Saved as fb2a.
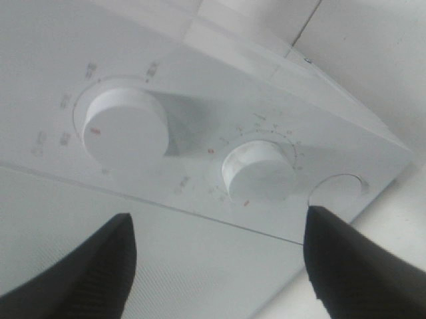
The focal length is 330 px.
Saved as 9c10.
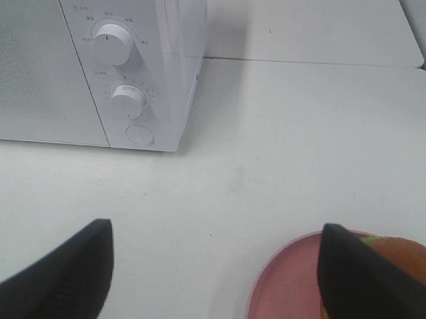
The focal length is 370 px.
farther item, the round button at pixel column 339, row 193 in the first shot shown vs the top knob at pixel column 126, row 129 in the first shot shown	the round button
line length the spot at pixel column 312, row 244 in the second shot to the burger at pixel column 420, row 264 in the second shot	134 millimeters
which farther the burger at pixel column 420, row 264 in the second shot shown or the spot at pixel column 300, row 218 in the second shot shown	the spot at pixel column 300, row 218 in the second shot shown
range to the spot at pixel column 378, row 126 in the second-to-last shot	211 millimeters
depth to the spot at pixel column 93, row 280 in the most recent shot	98 millimeters
